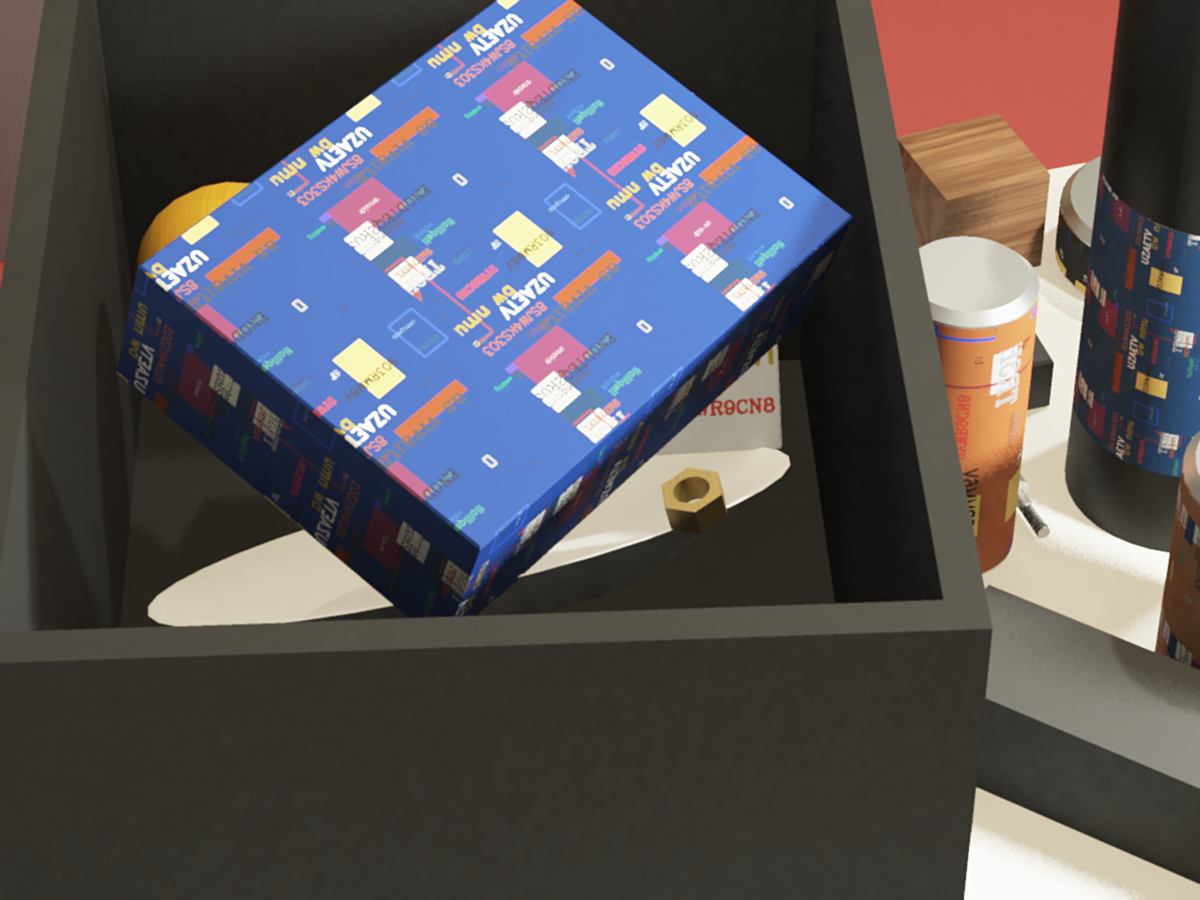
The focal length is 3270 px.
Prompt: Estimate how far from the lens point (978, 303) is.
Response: 1.192 m

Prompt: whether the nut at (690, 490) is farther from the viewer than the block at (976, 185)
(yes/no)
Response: no

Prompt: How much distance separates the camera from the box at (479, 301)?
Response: 1.044 m

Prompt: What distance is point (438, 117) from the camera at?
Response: 1.085 m

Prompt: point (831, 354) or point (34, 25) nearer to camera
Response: point (831, 354)

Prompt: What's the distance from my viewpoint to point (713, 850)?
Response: 0.997 m

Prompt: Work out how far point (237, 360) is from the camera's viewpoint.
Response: 1.015 m

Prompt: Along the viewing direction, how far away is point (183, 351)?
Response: 1.031 m

